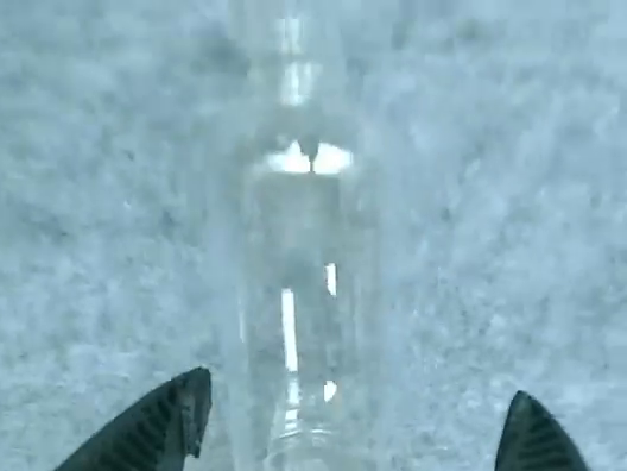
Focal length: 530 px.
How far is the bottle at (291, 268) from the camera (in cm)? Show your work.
True span ≈ 4.5 cm
Endpoints: (212, 271), (378, 265)
Span in pixels = √((378 - 212)² + (271 - 265)²) = 166 px
Distance = focal length · true span / span in pixels = 530 · 4.5 / 166 = 14.4 cm
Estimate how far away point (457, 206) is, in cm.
13.8
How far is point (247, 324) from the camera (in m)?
0.150
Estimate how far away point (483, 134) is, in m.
0.132
